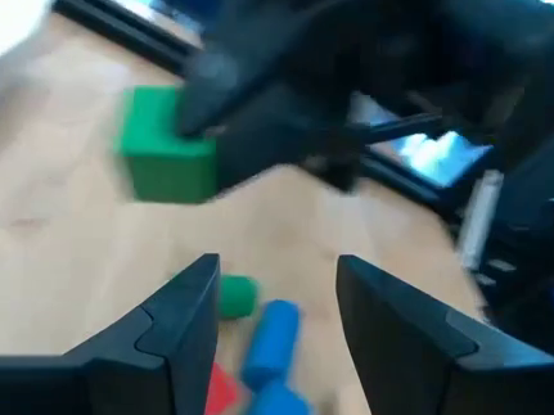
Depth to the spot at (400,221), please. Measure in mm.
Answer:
around 601 mm
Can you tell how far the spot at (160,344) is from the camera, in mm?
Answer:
around 61 mm
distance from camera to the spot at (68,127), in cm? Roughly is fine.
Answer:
around 34 cm
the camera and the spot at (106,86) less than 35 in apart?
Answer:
yes
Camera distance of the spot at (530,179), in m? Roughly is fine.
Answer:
around 0.78 m
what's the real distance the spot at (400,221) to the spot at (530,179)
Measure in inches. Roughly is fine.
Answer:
around 13 in
